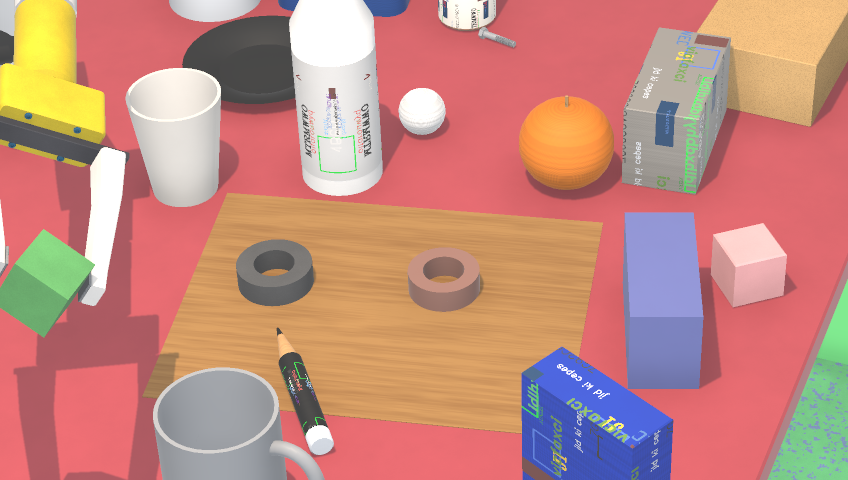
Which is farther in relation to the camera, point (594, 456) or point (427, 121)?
point (427, 121)

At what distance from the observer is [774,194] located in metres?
1.695

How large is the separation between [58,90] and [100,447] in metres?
0.270

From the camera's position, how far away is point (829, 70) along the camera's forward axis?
5.840 ft

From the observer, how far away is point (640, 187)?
1.709 m

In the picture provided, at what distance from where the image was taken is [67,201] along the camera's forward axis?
1722 millimetres

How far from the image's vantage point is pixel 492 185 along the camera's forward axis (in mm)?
1718

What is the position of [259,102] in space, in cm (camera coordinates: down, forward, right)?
(-11.9, 180.0, -14.2)

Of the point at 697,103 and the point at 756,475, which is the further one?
the point at 697,103

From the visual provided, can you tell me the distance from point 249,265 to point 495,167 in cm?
24.3

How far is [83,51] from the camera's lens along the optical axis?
1.901 metres

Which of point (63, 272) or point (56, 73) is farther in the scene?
point (56, 73)

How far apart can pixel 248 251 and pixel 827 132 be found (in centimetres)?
50.5

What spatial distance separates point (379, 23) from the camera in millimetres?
1921

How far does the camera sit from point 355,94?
1.658 meters

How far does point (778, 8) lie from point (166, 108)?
53.2cm

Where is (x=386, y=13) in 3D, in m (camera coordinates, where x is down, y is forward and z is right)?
(-0.209, 1.927, -0.035)
